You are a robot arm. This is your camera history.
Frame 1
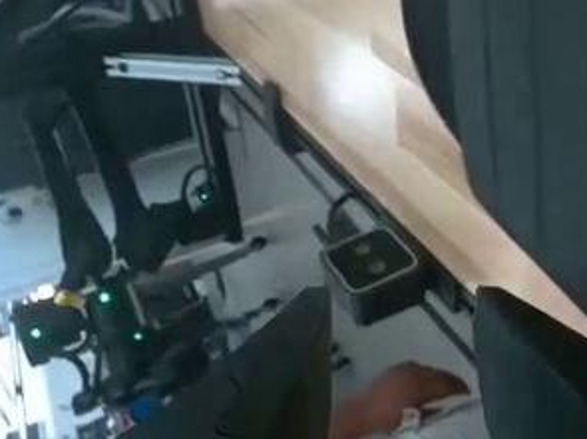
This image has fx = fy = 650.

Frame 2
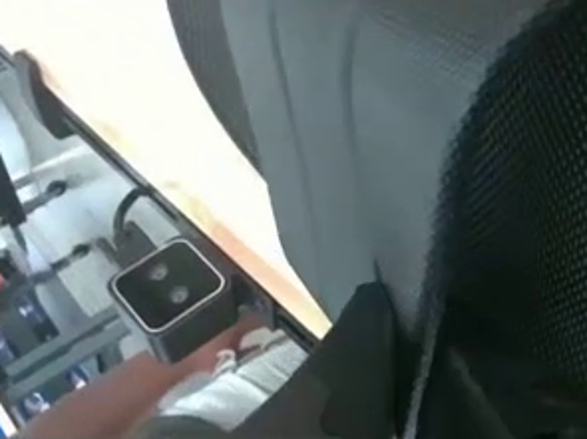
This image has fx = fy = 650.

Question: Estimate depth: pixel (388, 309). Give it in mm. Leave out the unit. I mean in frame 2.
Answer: 94

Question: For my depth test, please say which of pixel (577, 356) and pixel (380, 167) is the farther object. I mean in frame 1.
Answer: pixel (380, 167)

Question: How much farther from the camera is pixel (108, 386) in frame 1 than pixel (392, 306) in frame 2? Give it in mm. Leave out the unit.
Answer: 712

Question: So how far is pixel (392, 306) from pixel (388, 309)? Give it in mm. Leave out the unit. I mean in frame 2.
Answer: 2

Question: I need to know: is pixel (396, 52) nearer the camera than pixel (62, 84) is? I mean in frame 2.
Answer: Yes

